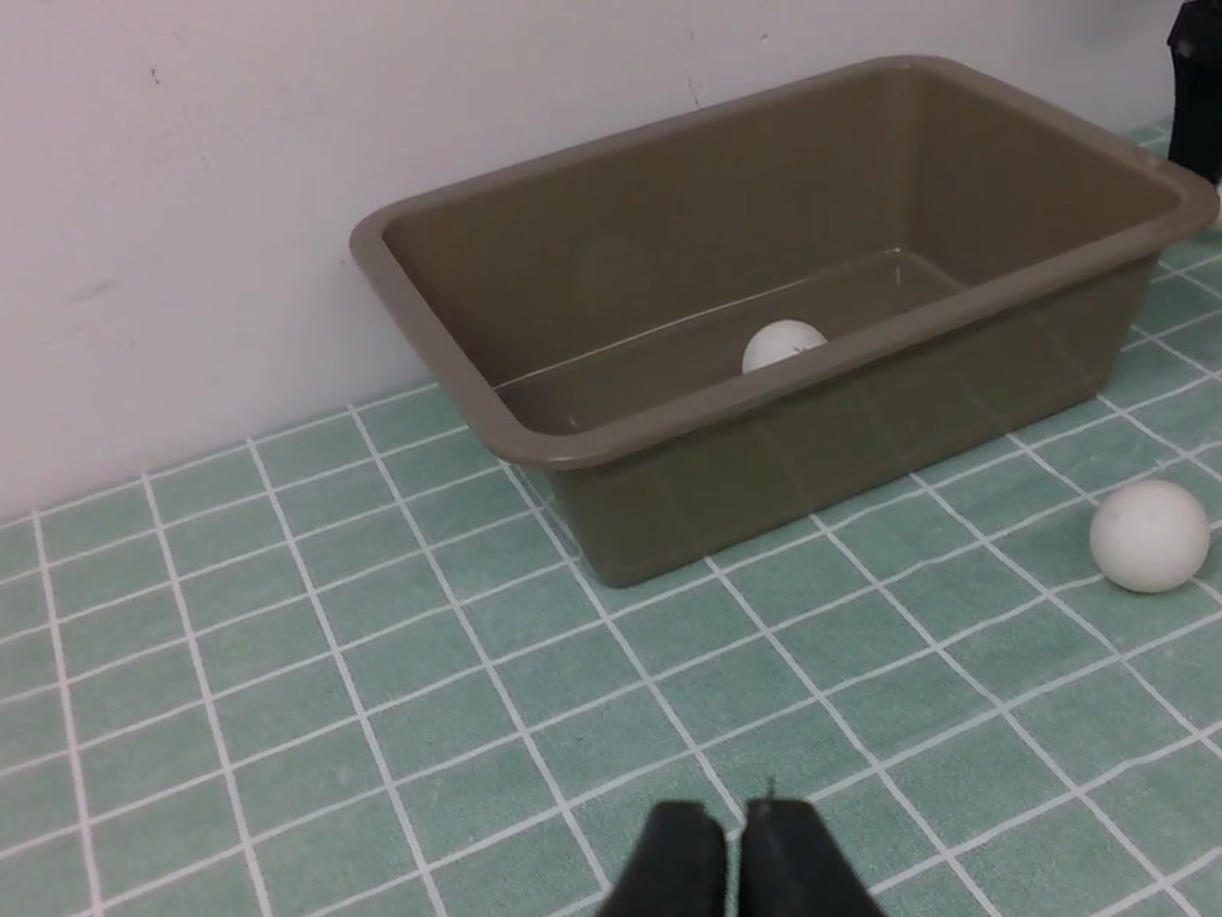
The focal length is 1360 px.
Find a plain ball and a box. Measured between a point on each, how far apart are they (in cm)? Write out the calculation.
Plain ball: pixel (1148, 523), depth ≈ 47.6 cm
Box: pixel (885, 201), depth ≈ 69.8 cm
Difference in the image plane ≈ 18.2 cm
Depth difference = 69.8 − 47.6 = 22.2 cm
Total distance = √(difference in the image plane² + depth difference²) = √(18.2² + 22.2²) = 28.7 cm
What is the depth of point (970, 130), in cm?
64.6
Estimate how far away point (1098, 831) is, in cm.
42.0
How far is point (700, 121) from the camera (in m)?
0.637
